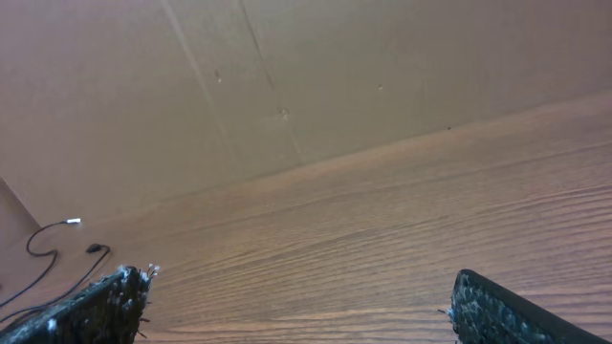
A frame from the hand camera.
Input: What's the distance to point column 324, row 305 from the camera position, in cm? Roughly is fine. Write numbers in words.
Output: Thirty-two centimetres.
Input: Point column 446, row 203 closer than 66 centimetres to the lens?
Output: Yes.
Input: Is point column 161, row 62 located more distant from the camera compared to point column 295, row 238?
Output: Yes.
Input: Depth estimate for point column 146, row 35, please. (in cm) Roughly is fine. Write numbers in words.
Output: Sixty centimetres.
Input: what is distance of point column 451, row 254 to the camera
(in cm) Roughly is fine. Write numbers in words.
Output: Thirty-two centimetres.
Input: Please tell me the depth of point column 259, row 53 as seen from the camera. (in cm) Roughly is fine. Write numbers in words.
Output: Fifty-eight centimetres.
